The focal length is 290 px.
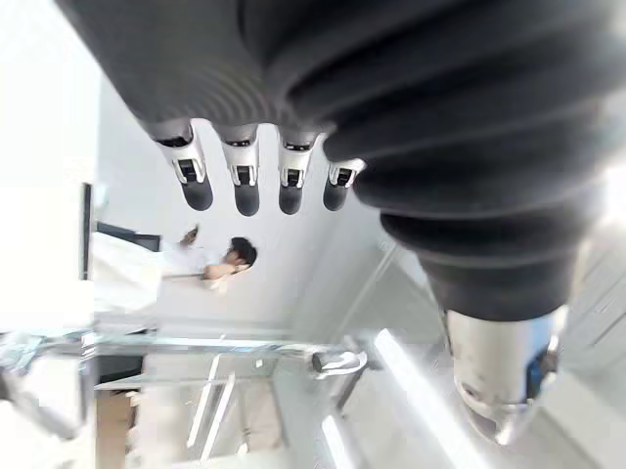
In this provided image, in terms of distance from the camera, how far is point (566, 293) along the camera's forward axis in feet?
0.257

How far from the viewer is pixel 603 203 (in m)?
0.061

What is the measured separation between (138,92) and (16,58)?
1.732 feet

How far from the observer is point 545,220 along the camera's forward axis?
0.061 meters

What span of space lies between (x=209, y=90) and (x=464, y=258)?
7.6 cm

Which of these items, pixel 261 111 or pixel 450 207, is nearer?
pixel 450 207

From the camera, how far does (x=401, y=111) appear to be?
0.055 m

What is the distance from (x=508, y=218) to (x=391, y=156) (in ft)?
0.089

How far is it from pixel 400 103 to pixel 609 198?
0.169ft

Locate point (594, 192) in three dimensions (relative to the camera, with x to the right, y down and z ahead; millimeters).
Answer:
(54, -10, 58)

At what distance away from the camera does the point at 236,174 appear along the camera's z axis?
0.512 ft

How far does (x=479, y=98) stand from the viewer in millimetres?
49

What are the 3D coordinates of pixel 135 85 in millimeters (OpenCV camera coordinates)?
(-50, -42, 79)

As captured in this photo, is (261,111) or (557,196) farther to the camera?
(261,111)

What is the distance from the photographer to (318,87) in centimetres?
6.0

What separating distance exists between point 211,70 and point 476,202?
0.221 ft

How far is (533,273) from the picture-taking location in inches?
2.71

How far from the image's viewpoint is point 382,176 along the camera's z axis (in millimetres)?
70

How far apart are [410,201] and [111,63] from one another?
84 mm

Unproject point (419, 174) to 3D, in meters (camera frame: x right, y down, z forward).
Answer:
(0.020, -0.014, 0.062)
